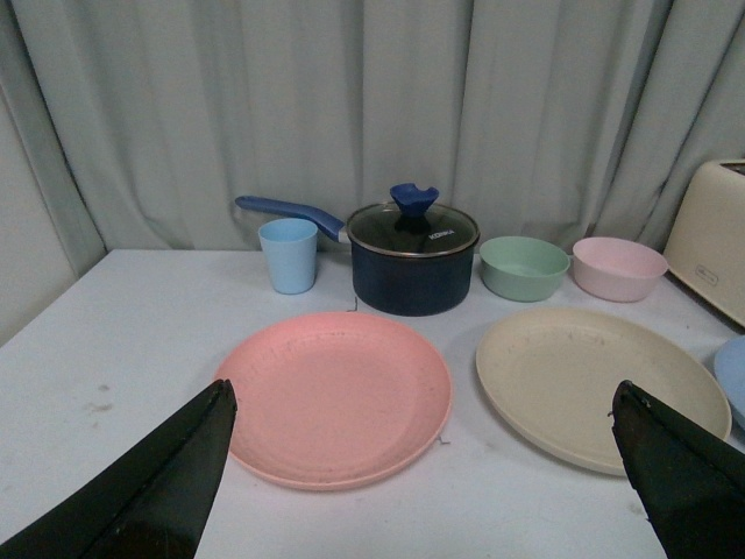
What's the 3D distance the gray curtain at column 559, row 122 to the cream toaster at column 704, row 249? Roughly 25.0 cm.
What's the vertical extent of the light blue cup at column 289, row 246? I'd say 8.3 cm.
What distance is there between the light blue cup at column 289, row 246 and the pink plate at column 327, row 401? 21.4 cm
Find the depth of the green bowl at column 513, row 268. Depth: 67.9 cm.
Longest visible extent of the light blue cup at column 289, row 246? It measures roughly 10.3 cm.
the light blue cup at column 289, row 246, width Best guess: 6.4 cm.
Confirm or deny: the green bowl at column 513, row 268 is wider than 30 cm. Nope
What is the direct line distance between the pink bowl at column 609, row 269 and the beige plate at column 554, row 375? I get 27.6 cm.
